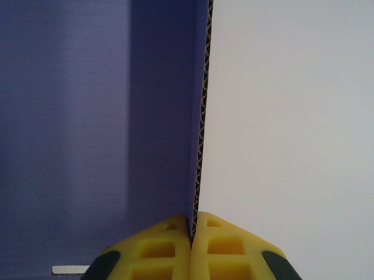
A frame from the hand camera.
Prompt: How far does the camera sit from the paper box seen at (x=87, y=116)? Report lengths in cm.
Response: about 9.2 cm

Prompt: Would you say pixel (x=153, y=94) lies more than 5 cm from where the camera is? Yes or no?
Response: yes

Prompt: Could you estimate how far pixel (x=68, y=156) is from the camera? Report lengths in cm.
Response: about 9.5 cm

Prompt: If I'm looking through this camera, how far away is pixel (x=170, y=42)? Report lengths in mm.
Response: about 90 mm

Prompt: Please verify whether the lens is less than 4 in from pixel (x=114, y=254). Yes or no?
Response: yes

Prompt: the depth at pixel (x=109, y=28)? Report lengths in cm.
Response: about 8.6 cm

